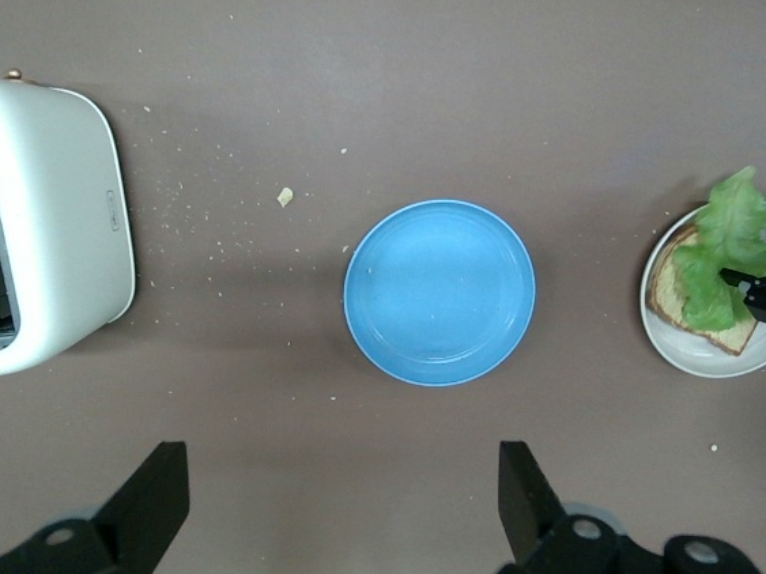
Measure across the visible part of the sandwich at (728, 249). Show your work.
Actual size ≈ 16.2 cm
Edges: (687, 330), (758, 191)
Apparent size = sqrt((758 - 687)^2 + (330 - 191)^2) = 156 px
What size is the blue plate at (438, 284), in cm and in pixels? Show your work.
Actual size ≈ 19.8 cm
Edges: (344, 293), (535, 293)
Apparent size = 535 - 344 = 191 px
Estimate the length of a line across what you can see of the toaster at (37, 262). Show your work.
Actual size ≈ 22.1 cm
Edges: (37, 85), (37, 363)
Apparent size = 363 - 85 = 278 px
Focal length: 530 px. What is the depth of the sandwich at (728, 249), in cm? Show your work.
Depth = focal length * actual size / apparent size = 530 * 16.2 / 156 = 55.0 cm
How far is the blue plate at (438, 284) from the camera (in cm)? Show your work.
Depth = focal length * actual size / apparent size = 530 * 19.8 / 191 = 54.9 cm
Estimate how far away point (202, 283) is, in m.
0.550
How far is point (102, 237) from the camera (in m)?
0.466
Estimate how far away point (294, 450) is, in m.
0.592
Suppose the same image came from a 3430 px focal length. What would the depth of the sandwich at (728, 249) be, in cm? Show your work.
Depth = focal length * actual size / apparent size = 3430 * 16.2 / 156 = 356.2 cm
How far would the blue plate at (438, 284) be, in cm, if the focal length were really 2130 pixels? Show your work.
Depth = focal length * actual size / apparent size = 2130 * 19.8 / 191 = 220.8 cm
